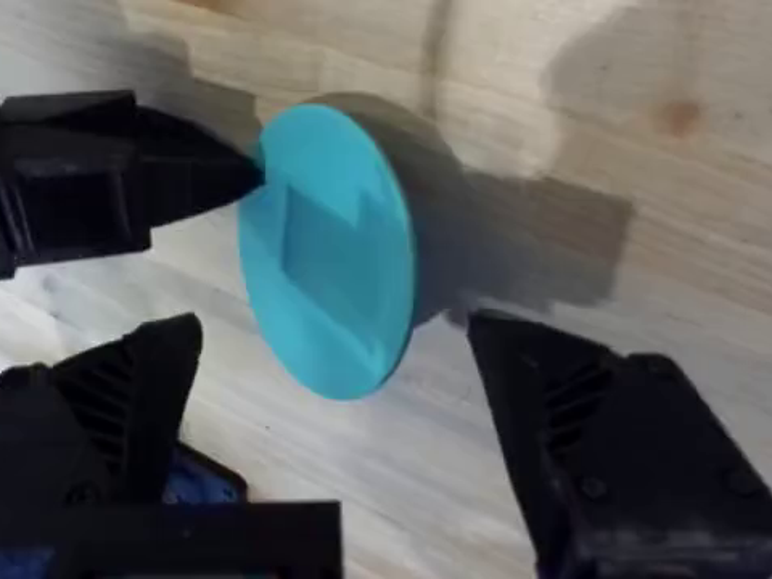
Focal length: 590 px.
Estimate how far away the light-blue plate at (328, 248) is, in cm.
22.6
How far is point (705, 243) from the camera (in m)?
0.186
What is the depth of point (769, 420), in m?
0.204
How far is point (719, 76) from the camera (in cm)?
16.3
